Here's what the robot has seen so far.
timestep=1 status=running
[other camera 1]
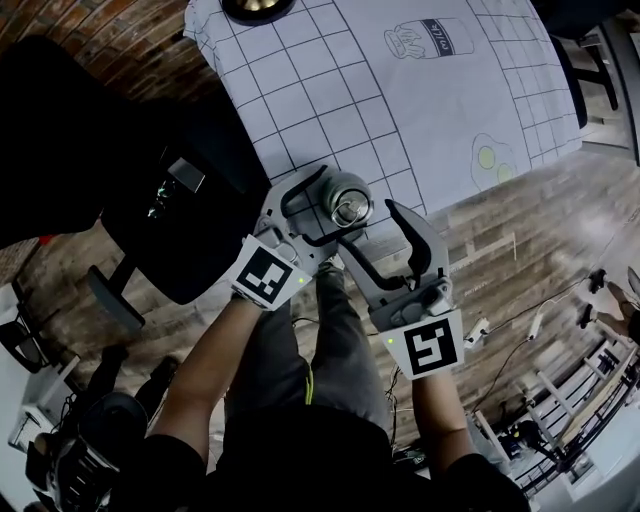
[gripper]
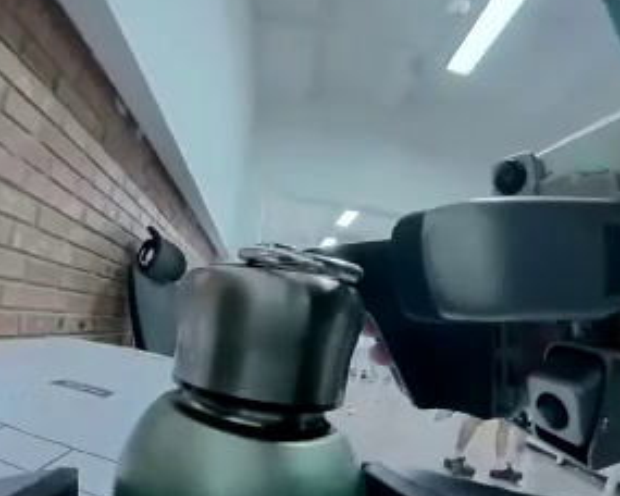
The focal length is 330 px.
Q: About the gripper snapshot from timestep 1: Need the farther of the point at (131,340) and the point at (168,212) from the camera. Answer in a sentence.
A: Comparing the point at (168,212) and the point at (131,340), the more distant object is the point at (168,212).
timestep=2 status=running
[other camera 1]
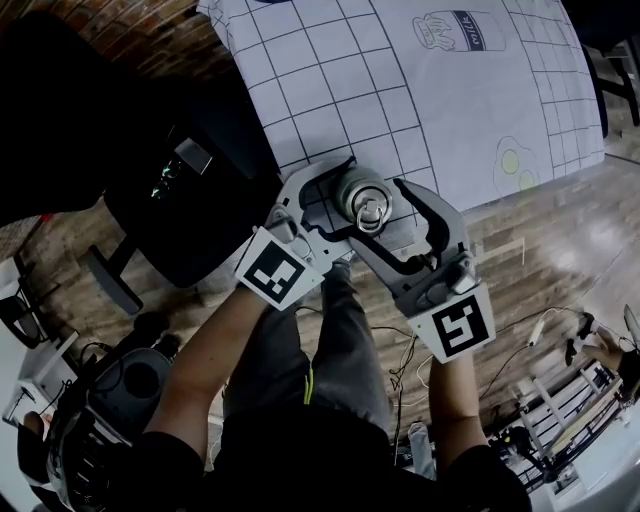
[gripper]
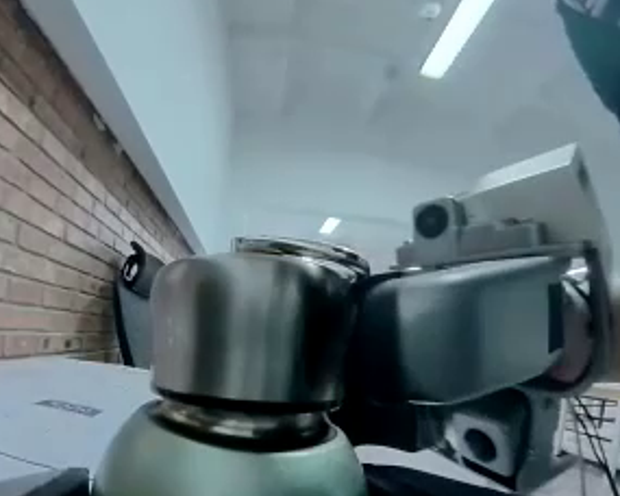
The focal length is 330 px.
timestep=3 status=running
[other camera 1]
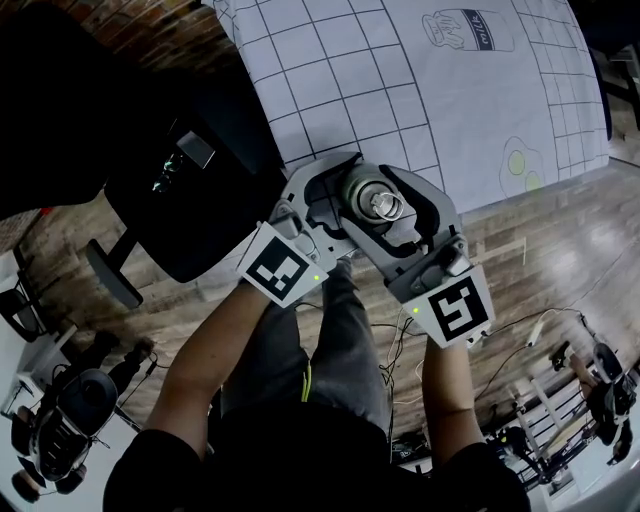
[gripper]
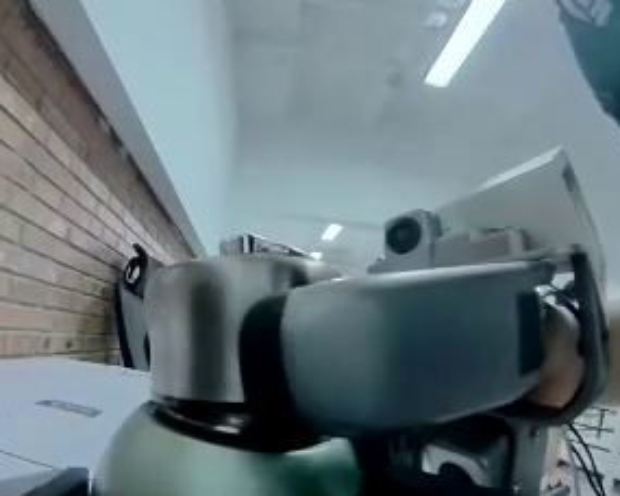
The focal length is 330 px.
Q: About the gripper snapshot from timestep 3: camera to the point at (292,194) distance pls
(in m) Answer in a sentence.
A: The point at (292,194) sits 3.31 m from the camera.
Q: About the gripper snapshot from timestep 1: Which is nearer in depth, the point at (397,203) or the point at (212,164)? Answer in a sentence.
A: The point at (397,203) and the point at (212,164) differ in depth, and the closer of them is the point at (212,164).
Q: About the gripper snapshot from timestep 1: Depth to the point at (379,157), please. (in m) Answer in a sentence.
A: The distance from the camera to the point at (379,157) is 3.40 m.
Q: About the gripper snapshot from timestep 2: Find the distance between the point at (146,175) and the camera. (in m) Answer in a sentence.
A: As far as I can tell, the point at (146,175) is 1.17 m from the camera.
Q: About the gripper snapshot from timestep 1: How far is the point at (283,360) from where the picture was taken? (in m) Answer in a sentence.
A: The point at (283,360) has a depth from the camera of 0.08 m.
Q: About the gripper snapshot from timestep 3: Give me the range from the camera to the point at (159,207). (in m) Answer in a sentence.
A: The point at (159,207) is at a depth of 1.51 m.
